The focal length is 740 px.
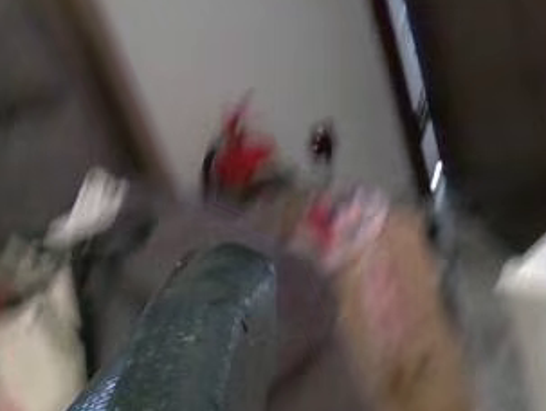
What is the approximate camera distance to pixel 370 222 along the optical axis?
3.588 ft

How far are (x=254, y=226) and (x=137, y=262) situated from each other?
0.148 metres

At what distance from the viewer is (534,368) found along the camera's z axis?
3.394ft

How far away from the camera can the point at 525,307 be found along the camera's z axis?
3.264 ft

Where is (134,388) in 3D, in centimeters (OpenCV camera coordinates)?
(-1.2, 1.6, 6.6)

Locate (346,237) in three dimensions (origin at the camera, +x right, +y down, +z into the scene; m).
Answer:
(0.111, 0.048, 1.069)

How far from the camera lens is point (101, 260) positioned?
0.942 m

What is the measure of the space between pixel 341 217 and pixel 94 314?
1.265 ft

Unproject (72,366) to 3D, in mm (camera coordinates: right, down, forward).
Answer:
(-223, 183, 849)

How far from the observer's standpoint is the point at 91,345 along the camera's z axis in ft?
2.776

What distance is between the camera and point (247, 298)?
82 mm

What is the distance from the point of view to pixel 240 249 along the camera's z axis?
0.320 ft

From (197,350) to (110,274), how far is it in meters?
0.861

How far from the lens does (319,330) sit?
2.611 ft

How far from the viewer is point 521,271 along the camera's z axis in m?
1.010
